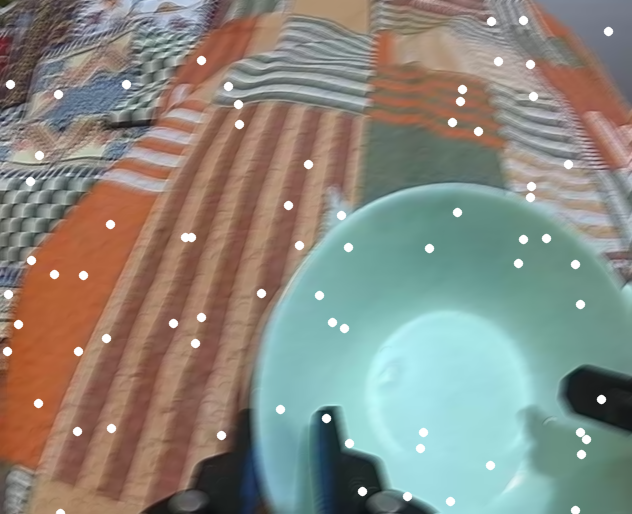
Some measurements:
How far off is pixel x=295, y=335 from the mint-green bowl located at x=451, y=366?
About 74 millimetres, straight-line.
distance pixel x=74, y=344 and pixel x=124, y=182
119 millimetres
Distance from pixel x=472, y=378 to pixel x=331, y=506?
About 100 millimetres apart.
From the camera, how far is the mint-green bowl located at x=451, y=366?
Close to 157 millimetres.
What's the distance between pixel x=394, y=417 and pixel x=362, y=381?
I'd say 19 millimetres.
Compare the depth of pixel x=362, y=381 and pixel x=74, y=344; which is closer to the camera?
It looks like pixel x=362, y=381 is nearer.
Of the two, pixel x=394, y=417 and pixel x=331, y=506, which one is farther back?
It's pixel x=394, y=417.
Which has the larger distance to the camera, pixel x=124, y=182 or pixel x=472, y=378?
My answer is pixel x=124, y=182.
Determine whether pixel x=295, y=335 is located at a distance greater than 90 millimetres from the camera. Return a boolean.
true
